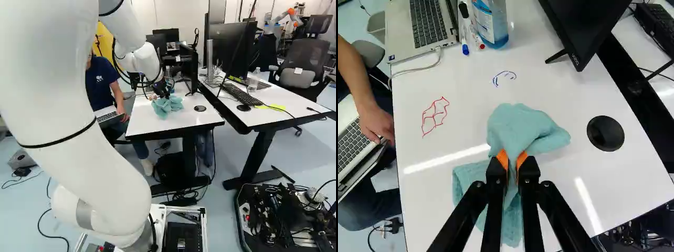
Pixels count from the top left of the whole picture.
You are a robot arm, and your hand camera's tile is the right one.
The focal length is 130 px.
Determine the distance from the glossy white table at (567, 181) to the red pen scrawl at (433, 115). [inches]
About 14.4 in, straight-line.

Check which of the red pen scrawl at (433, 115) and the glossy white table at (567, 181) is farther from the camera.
The red pen scrawl is further away.

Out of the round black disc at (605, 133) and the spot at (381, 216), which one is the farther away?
Farther: the spot at (381, 216)

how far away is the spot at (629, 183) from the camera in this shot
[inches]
10.8 in, roughly.

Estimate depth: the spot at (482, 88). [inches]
Roughly 13.7 in.

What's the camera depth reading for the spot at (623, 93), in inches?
It's 13.5 in away.

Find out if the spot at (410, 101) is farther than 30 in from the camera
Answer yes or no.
no

